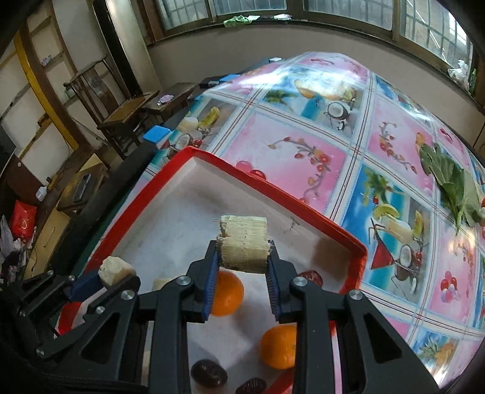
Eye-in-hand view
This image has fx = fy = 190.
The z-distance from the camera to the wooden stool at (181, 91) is 996 millimetres.
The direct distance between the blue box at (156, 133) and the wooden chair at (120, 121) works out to 1086 millimetres.
